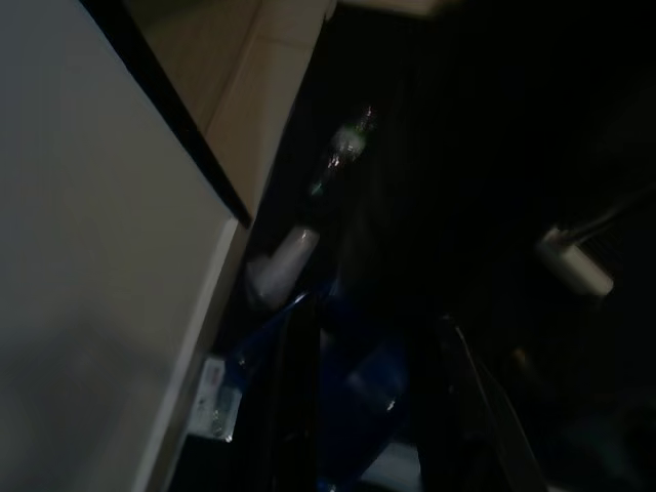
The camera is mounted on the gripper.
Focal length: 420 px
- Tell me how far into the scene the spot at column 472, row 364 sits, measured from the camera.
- About 8.1 cm
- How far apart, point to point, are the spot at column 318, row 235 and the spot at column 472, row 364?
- About 63.1 cm
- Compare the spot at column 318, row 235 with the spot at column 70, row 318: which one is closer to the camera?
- The spot at column 70, row 318
